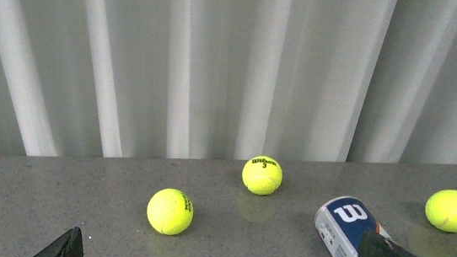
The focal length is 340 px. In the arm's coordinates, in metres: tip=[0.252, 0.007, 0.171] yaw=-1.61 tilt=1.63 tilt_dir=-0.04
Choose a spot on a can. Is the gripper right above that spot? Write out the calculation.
Can: pixel (343, 217)
Going straight down, the gripper lands: below the image
Error right in the image: about 0.197 m
Error up in the image: about 0.270 m
Image right, in the arm's axes = (cos(yaw), sin(yaw)) = (cos(-1.61), sin(-1.61)) = (-0.039, -0.999)
Image up, in the arm's axes = (-sin(yaw), cos(yaw)) = (0.999, -0.039)
Move = error right * image right + error up * image up = 0.197 * (-0.039, -0.999) + 0.270 * (0.999, -0.039) = (0.262, -0.207) m
New position = tip + move = (0.252, 0.007) + (0.262, -0.207) = (0.514, -0.200) m
Distance to move = sqrt(0.262^2 + (-0.207)^2) = 0.334 m
Lined up (within 0.02 m)? 0.334 >= 0.02, so no
